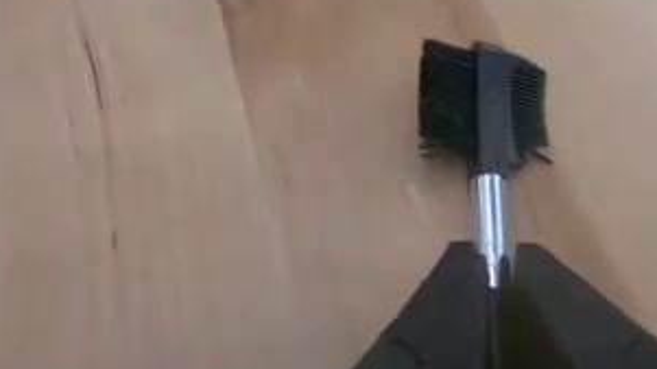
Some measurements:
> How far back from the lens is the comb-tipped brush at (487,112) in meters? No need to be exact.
~0.10 m
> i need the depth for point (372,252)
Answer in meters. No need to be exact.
~0.09 m
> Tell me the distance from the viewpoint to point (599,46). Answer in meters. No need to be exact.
~0.11 m
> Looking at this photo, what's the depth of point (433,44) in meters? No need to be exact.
~0.10 m
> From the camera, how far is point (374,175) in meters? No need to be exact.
~0.10 m
